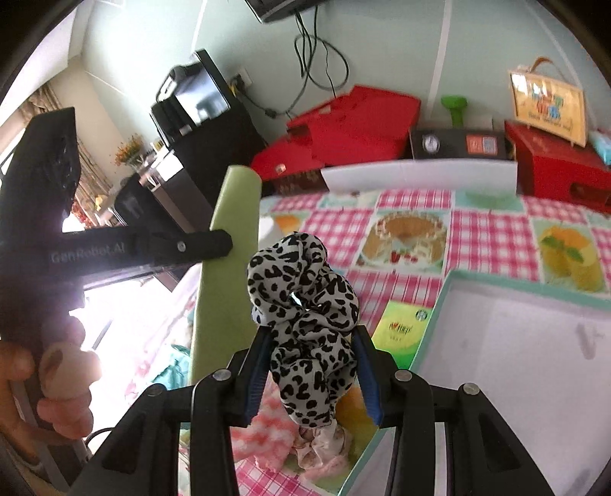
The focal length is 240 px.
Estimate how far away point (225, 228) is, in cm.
14.8
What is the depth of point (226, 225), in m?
0.148
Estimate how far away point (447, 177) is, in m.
0.329
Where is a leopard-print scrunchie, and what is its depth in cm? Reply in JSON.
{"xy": [312, 366], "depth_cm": 9.6}
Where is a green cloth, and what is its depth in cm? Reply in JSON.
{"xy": [223, 329], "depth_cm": 13.2}
